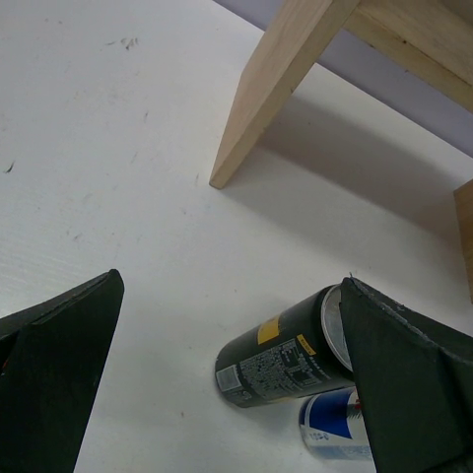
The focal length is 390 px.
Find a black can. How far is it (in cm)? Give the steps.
Position in the image: (282, 356)
Edge pixels: (274, 316), (290, 398)
Apparent size = √((290 - 274)² + (398 - 316)²) = 84 px
True size ≈ 5.3 cm
Depth = focal length × true size / apparent size = 390 × 5.3 / 84 = 24.6 cm
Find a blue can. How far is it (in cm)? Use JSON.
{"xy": [336, 426], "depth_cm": 28.5}
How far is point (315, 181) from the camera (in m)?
0.476
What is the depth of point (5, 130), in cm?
33.0
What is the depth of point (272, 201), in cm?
42.9
